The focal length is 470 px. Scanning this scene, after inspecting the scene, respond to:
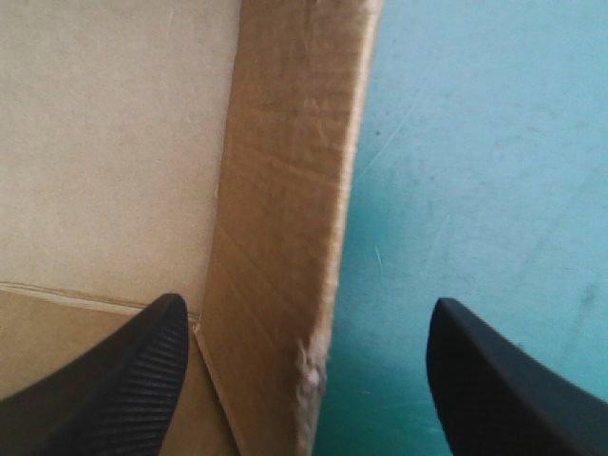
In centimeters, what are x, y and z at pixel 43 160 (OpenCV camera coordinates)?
(-11.3, -2.0, 20.7)

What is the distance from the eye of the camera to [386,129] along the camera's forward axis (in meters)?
0.21

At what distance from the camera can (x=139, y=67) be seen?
201mm

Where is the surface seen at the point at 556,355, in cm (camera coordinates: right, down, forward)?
(11.6, 6.9, 21.7)

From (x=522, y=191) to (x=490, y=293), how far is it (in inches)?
1.89

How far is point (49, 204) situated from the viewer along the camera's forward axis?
0.687 feet

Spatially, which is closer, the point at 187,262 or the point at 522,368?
the point at 522,368

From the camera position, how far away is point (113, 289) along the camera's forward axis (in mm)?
214

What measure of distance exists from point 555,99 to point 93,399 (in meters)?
0.21

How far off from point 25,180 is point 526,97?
221 mm

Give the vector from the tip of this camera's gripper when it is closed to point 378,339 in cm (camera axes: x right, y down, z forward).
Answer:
(3.4, 3.1, 9.8)

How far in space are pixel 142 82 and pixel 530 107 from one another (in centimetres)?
16.7

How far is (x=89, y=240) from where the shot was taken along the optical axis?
211 millimetres

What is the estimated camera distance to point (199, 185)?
20.7 centimetres

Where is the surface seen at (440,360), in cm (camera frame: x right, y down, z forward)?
(3.3, 3.7, 11.2)

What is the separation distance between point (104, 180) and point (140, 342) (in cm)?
13.4

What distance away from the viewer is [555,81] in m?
0.20

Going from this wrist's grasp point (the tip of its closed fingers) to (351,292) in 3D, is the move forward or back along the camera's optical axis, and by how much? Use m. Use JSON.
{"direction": "forward", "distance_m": 0.096}

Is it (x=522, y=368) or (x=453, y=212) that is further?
(x=453, y=212)

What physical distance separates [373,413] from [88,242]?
0.15 m

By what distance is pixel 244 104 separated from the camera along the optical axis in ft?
0.58

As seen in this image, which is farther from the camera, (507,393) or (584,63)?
(584,63)

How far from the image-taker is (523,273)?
0.700 feet

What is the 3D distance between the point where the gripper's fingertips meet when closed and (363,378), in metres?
0.12

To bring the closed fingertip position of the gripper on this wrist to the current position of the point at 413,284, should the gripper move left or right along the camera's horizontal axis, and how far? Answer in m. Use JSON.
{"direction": "right", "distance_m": 0.050}
